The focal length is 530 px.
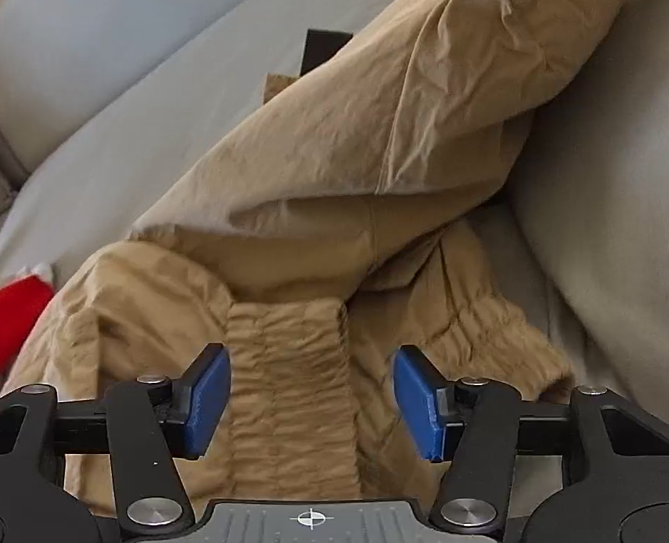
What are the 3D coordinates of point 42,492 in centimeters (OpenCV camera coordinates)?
(-3.8, 3.0, 5.8)

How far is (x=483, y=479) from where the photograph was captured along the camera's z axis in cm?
6.8

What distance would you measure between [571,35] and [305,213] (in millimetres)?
113

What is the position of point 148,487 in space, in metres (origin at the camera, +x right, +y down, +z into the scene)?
(-0.025, 0.029, 0.064)

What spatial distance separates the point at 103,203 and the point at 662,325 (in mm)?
464

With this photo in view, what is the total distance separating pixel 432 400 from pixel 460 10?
4.59 inches

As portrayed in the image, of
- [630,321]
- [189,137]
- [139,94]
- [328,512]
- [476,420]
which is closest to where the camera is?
[328,512]

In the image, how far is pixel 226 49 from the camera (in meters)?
0.477

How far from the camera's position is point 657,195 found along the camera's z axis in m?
0.142

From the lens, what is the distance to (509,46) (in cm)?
15.2

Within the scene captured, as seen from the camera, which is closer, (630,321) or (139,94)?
(630,321)

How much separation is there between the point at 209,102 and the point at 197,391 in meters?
0.379

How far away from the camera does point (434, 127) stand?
161 mm

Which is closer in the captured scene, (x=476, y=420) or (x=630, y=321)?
(x=476, y=420)

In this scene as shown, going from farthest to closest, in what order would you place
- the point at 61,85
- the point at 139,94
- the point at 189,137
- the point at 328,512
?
the point at 61,85
the point at 139,94
the point at 189,137
the point at 328,512

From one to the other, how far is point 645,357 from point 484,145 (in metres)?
0.090

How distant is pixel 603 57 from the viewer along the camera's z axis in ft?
0.572

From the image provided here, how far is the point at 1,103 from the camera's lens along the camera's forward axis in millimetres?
818

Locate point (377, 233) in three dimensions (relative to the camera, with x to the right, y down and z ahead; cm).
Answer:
(1.5, -1.3, 18.5)

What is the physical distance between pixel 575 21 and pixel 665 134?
0.160ft

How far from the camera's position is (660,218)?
5.52 inches

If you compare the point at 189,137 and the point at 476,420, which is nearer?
the point at 476,420

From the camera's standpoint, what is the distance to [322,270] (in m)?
0.190
